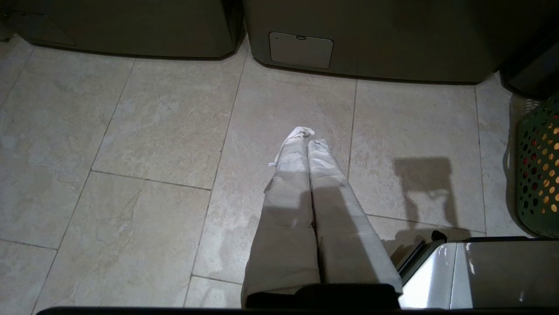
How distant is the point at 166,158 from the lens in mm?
753

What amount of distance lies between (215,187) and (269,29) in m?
0.418

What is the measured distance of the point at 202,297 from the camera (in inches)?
25.18

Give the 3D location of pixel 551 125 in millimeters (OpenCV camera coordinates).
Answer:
(617, -79, 635)

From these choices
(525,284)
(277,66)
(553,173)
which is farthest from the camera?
(277,66)

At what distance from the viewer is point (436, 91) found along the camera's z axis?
814 mm

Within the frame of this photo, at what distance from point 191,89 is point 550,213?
91.9 centimetres

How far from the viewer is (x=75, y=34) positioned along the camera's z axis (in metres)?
0.786

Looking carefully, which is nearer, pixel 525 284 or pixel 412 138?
pixel 525 284

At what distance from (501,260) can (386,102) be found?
0.509m

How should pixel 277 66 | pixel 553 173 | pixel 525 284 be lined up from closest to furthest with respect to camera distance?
pixel 525 284, pixel 553 173, pixel 277 66

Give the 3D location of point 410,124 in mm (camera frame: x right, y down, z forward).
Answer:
(362, -100, 782)

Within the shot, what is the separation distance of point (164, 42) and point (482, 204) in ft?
3.091

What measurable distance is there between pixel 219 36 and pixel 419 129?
60.4 cm

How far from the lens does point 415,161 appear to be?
2.441 feet

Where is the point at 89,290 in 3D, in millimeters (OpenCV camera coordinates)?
(-444, 302, 649)

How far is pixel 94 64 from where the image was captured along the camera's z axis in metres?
0.857

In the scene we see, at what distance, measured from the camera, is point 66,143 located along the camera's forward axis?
2.542 ft

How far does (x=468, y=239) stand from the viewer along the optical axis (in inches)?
16.59

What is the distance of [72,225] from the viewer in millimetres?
701

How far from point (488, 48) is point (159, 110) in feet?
2.816

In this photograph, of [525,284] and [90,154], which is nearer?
[525,284]

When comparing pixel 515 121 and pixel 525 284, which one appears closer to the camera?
pixel 525 284
